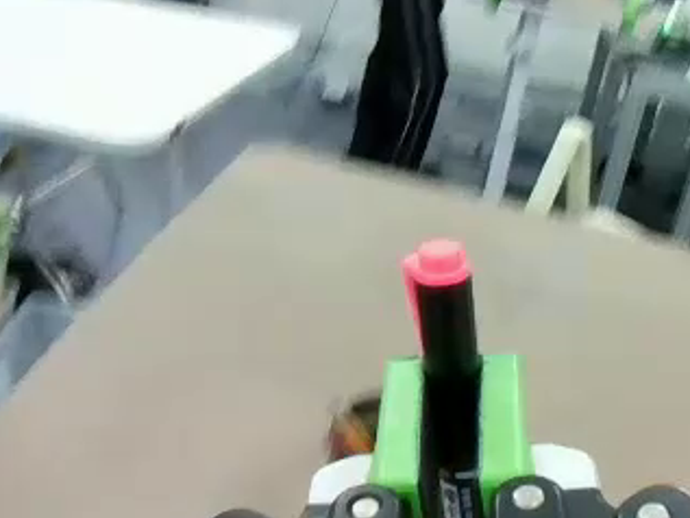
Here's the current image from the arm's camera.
Please compare the spot at (11, 331) and the spot at (573, 432) and say which is nearer to the camera.
Answer: the spot at (573, 432)
The spot at (247, 327) is how far from the spot at (11, 331)?
Answer: It comes to 1.38 m.
So how far away from us is the spot at (345, 18) in this picture?
Answer: Around 3.99 m.
Estimate how far from the lens the spot at (146, 144) is.
Answer: 0.92 m from the camera.
What's the z-distance of the spot at (575, 181) from the camera?
Answer: Around 1.40 m.
